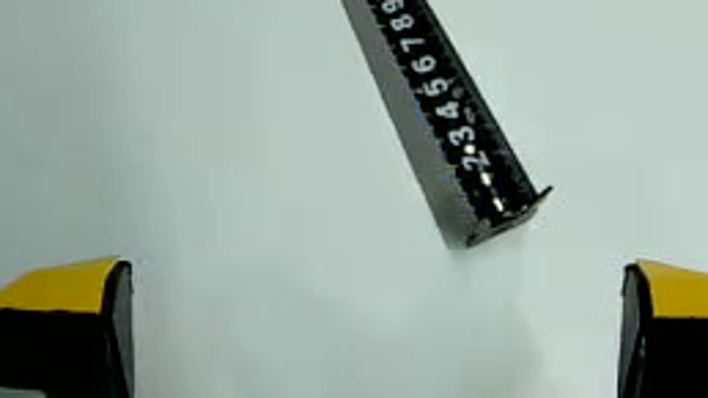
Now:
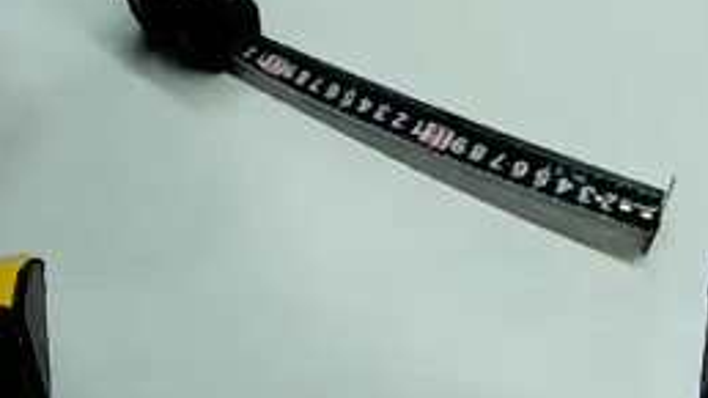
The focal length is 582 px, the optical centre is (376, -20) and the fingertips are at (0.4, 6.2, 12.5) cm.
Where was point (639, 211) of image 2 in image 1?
[494, 196]
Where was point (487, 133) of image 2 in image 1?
[424, 10]
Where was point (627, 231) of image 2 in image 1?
[461, 206]
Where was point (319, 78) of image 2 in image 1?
out of view
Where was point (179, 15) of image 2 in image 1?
out of view
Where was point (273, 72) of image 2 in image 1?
out of view
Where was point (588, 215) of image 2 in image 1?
[442, 159]
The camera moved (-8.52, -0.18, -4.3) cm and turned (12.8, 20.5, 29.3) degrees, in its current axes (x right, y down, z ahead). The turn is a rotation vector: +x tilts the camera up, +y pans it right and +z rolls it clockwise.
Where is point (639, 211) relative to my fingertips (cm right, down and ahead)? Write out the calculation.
Match in image 1: (494, 196)
Lens distortion: too large to triangulate
Estimated depth ~ 19.6 cm
Right of the camera ~ 10.2 cm
Down from the camera ~ 8.9 cm
Offset = (right, down, depth) - fingertips = (10.2, 8.9, 19.6) - (0.4, 6.2, 12.5) = (9.8, 2.7, 7.1) cm
Would closing now pinch that exact spot? no
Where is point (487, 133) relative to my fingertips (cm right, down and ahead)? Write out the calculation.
Match in image 1: (424, 10)
Lens distortion: small
Corrected for the turn = (424, 10) rotated by (-12.8, -20.5, -29.3) degrees = (262, 168)
Disparity in x = 262 - 487 = -225 px
Pixels from centre = 262 - 376 = -114 px
Depth = (focal length * move right - pixels from centre * move ahead) / disparity = (582 * (-8.52) - (-114) * (-4.3)) / (-225) = (-4958.64 - 490.2) / (-225) = -5448.84 / (-225) = 24.2 cm
Right of the camera ~ 4.8 cm
Down from the camera ~ 6.6 cm
Offset = (right, down, depth) - fingertips = (4.8, 6.6, 24.2) - (0.4, 6.2, 12.5) = (4.4, 0.4, 11.7) cm
Would closing now pinch that exact spot? no
